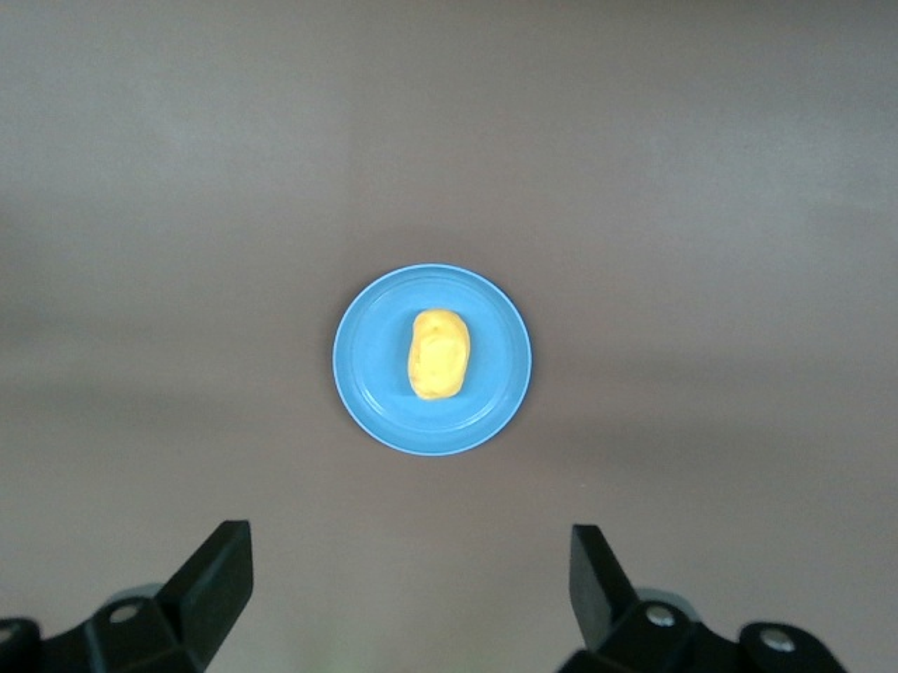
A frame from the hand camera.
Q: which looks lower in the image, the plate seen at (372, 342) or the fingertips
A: The fingertips.
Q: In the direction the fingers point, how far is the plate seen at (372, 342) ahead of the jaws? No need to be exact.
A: 0.40 meters.
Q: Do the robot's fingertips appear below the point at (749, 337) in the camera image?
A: Yes.
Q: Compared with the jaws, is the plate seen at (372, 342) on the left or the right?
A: Left.
